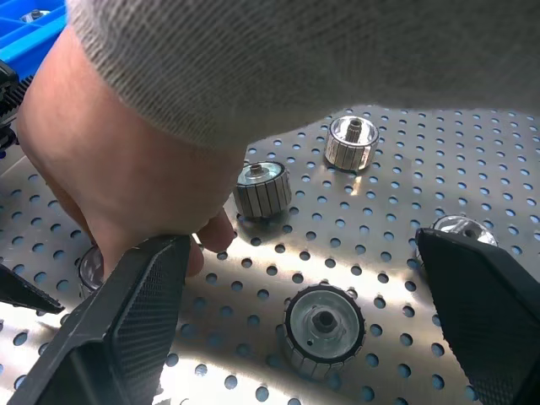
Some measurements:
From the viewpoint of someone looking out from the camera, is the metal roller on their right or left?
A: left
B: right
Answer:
B
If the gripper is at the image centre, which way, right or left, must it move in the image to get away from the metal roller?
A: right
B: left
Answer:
B
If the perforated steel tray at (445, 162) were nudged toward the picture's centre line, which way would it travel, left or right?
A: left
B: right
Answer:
A
